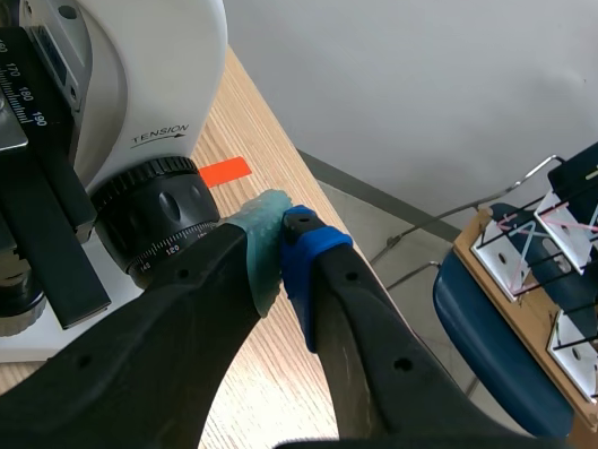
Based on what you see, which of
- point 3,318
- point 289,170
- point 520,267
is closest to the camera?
point 3,318

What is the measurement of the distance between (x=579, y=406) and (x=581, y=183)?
1.604 feet

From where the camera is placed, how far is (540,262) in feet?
3.450

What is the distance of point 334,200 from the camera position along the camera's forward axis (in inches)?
56.27

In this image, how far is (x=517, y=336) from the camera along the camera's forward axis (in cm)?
96.4

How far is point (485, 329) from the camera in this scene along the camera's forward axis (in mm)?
923

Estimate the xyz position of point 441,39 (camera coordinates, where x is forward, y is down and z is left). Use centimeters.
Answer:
(98.2, -42.5, -32.6)

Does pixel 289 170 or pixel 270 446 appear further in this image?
pixel 289 170

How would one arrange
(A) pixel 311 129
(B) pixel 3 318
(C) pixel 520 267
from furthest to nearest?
(A) pixel 311 129, (C) pixel 520 267, (B) pixel 3 318

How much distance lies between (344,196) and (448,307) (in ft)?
2.057

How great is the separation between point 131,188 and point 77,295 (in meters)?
0.074

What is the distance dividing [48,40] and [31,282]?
0.088m

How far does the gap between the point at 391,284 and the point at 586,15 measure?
2.891 ft

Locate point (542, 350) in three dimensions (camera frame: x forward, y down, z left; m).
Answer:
(0.954, 0.279, -0.540)

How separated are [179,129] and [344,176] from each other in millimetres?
1237

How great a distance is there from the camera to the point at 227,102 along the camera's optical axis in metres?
0.437

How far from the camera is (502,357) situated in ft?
2.992

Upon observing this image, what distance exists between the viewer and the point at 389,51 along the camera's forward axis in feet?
3.370

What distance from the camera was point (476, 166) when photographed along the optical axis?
1.306 meters

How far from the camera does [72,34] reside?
15.0cm

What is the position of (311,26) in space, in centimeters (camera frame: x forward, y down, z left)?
(99.3, -45.1, -2.8)

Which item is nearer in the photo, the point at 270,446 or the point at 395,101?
the point at 270,446

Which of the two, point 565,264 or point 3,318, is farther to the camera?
point 565,264
